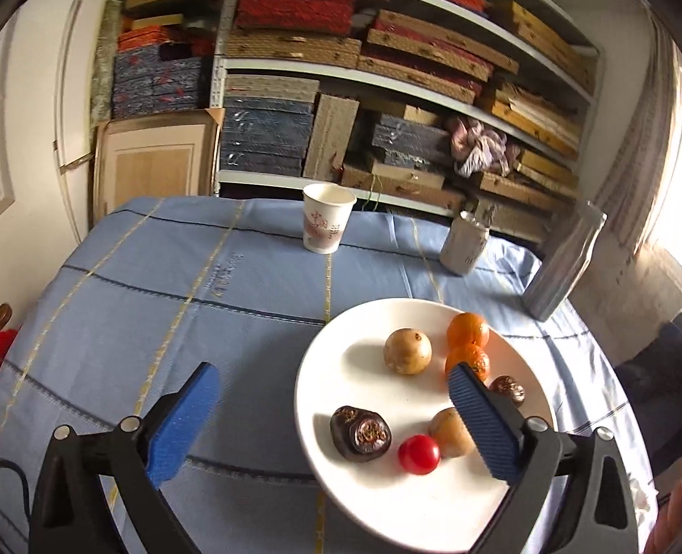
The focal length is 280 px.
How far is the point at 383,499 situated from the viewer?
0.494 ft

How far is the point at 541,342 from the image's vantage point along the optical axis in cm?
34.4

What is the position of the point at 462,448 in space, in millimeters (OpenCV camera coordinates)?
(97, 134, 177)

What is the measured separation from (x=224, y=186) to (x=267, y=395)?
4.014 ft

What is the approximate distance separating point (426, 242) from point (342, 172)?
0.843 meters

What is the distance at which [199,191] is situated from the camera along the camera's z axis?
3.419ft

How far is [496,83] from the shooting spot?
1019 millimetres

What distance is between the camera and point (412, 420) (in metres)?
0.216

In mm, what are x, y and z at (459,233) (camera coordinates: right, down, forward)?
(184, -68, 406)

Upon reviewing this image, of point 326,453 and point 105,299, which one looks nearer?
point 326,453

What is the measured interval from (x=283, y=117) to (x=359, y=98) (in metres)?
0.368

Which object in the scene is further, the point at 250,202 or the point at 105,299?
the point at 250,202

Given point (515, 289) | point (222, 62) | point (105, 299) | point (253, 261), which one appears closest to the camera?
point (105, 299)

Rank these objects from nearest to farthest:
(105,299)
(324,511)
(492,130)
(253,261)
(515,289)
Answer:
(324,511) < (105,299) < (253,261) < (515,289) < (492,130)

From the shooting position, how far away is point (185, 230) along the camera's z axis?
382 mm

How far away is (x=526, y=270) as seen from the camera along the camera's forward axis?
502 millimetres

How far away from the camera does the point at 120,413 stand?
0.161 metres

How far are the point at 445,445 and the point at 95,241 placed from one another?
20.13 inches

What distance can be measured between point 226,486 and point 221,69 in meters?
1.304

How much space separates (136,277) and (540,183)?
158.2 centimetres

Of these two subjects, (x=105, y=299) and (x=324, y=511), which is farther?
(x=105, y=299)

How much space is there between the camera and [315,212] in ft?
1.191

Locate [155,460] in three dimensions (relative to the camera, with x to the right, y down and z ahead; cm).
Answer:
(-5.1, 5.0, 5.2)
